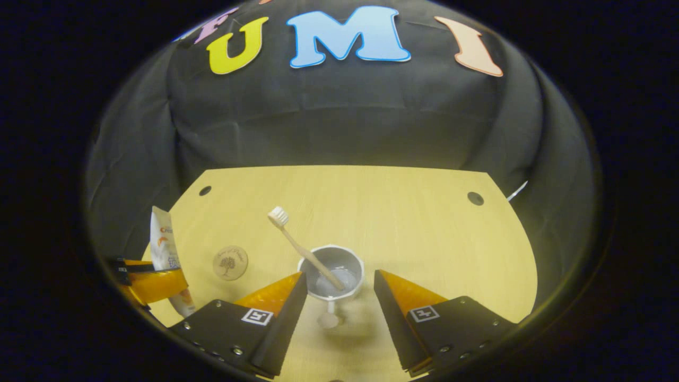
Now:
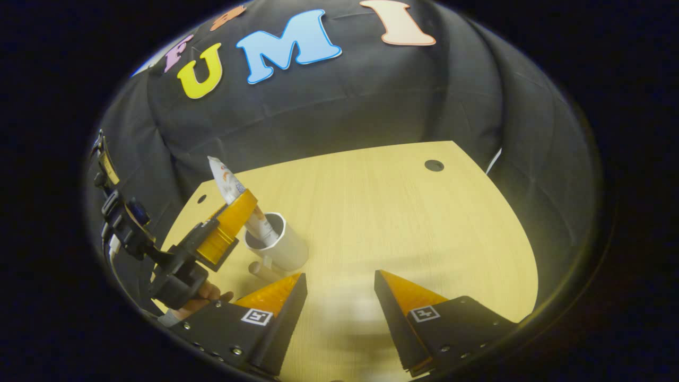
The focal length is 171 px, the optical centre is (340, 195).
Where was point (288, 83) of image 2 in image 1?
[340, 77]
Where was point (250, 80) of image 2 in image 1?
[293, 64]
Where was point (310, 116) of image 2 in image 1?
[356, 119]
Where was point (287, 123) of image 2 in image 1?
[327, 121]
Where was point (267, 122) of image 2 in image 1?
[302, 116]
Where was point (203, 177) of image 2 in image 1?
[210, 164]
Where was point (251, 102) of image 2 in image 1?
[288, 88]
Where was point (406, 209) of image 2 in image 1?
[455, 244]
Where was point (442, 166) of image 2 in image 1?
[482, 200]
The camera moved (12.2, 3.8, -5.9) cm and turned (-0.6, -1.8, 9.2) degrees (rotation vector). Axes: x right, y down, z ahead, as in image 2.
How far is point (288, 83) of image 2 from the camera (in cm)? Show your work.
In image 1: (340, 77)
Lens distortion: too large to triangulate
Depth by eye ~ 42.9 cm
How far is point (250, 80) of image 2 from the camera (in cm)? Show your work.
In image 1: (293, 64)
Lens distortion: too large to triangulate
Depth by eye ~ 41.7 cm
